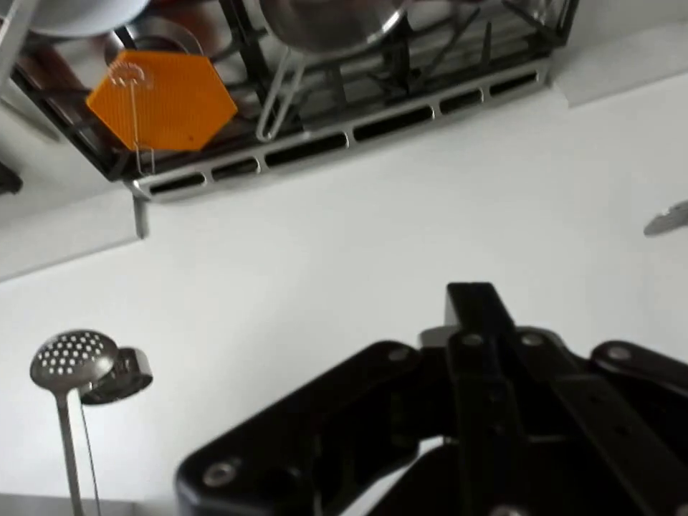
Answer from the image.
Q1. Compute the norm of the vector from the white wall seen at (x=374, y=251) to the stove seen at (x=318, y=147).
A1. 20.8 cm.

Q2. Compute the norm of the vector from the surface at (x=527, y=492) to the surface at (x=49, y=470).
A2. 79.3 cm.

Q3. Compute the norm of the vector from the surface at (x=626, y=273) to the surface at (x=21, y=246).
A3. 89.6 cm.

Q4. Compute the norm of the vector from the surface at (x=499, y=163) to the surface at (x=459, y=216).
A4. 11.3 cm.

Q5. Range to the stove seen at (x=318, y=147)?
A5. 85.9 cm.

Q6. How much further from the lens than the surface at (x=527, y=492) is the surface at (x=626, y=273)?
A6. 62.8 cm.

